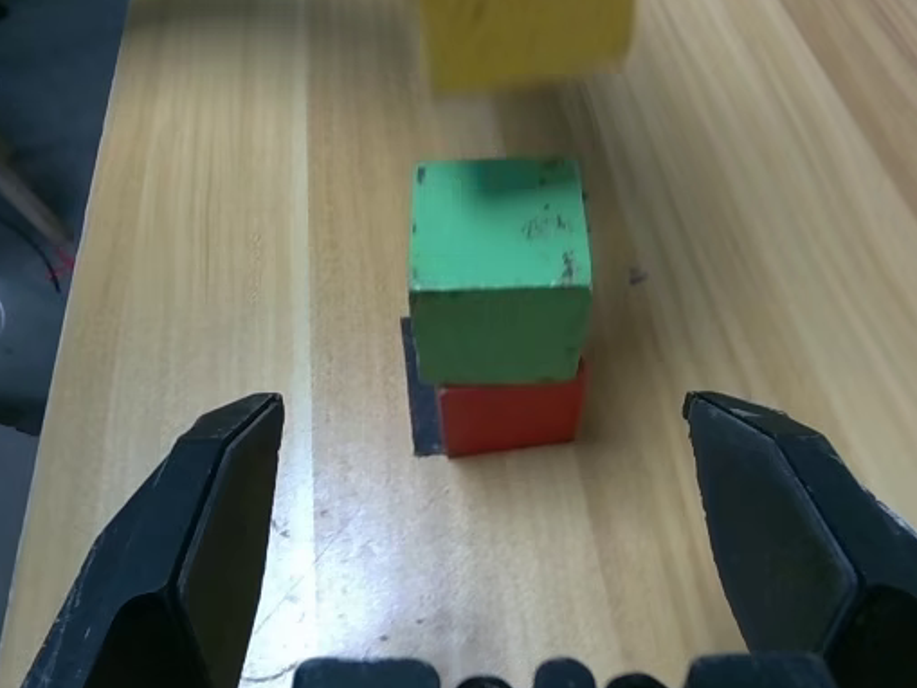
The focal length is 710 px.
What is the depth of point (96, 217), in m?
0.279
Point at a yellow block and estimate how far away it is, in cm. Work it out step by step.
Pixel: (505, 20)
Endpoints: (422, 24), (631, 24)
Span in pixels = 631 - 422 = 209 px
True span ≈ 3.8 cm
Depth = focal length × true span / span in pixels = 710 × 3.8 / 209 = 12.9 cm
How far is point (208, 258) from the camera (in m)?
0.264
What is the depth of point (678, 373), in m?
0.224
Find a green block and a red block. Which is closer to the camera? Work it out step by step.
Green block: at (501, 256), depth ≈ 15.4 cm
Red block: at (485, 418), depth ≈ 19.8 cm
Depths: 15.4 < 19.8
Closer: green block
